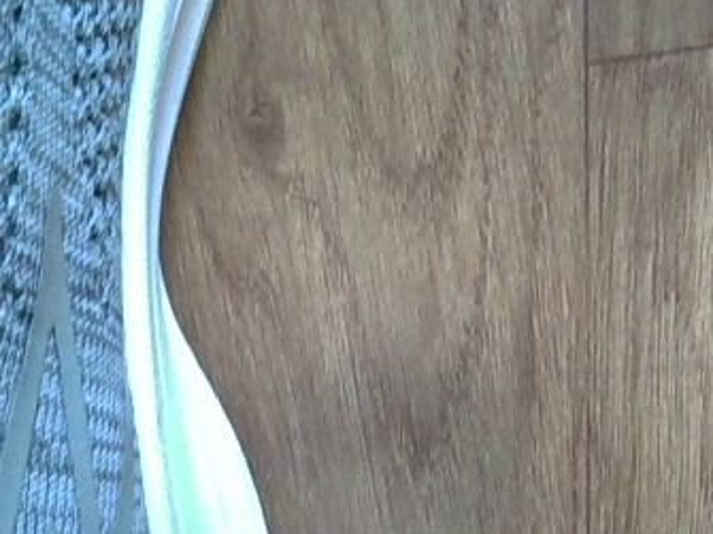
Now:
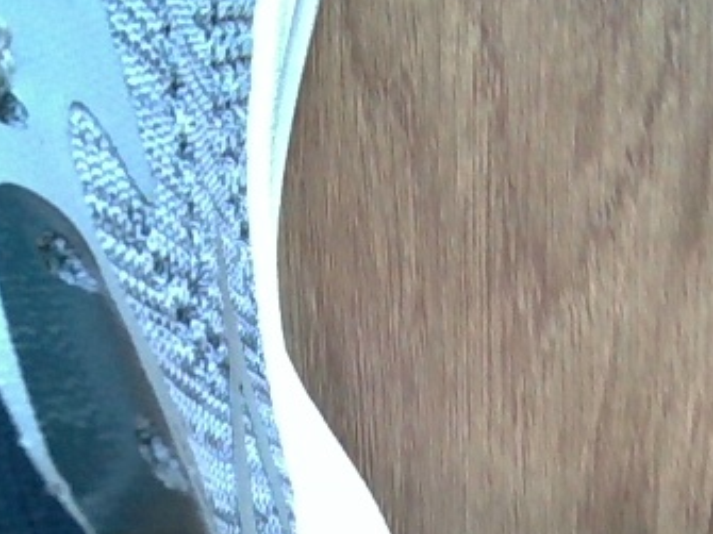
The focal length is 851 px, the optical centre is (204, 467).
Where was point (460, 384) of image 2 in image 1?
[357, 532]
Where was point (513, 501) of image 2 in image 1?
out of view
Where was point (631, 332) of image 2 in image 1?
[494, 476]
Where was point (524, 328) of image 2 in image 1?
[404, 481]
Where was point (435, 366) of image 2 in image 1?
[332, 519]
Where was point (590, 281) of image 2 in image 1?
[453, 437]
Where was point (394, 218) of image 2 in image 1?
[276, 397]
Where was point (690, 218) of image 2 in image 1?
[527, 378]
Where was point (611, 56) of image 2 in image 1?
[439, 249]
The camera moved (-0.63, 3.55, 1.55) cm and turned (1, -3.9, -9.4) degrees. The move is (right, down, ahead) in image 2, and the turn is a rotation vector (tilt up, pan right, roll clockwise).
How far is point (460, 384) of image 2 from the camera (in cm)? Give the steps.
Same point in image 1: (357, 532)
Lens distortion: small
Without the rotation = (357, 532) rotated by (-1, 3.9, 9.4) degrees = (404, 577)
Shift in y = 577 - 384 = 193 px
Pixels from centre = 577 - 467 = 110 px
Depth = (focal length * move down - pixels from centre * move ahead) / shift = (851 * 3.55 - 110 * 1.55) / 193 = (3021.05 - 170.5) / 193 = 2850.55 / 193 = 14.8 cm
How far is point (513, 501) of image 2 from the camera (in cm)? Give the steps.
Same point in image 1: out of view, so can't triangulate
Depth ~ 14.8 cm
